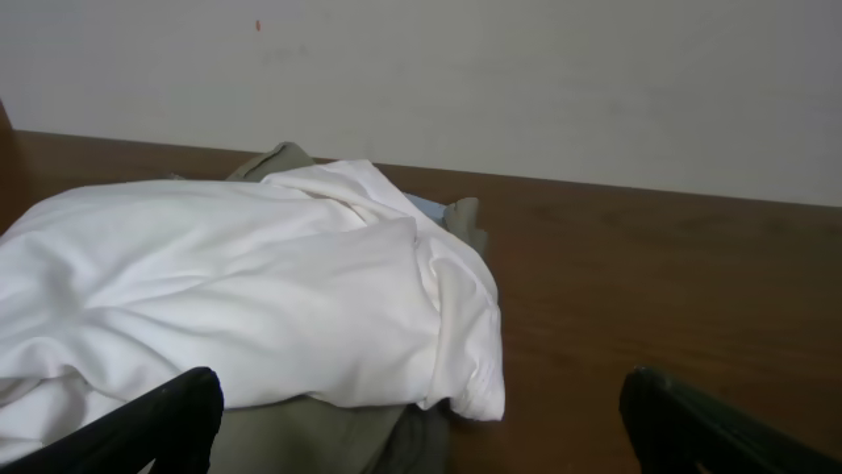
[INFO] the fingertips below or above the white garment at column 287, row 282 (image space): below
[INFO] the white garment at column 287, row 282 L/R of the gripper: left
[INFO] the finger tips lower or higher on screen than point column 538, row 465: higher
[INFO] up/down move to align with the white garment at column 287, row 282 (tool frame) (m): down by 0.042
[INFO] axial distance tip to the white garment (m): 0.111
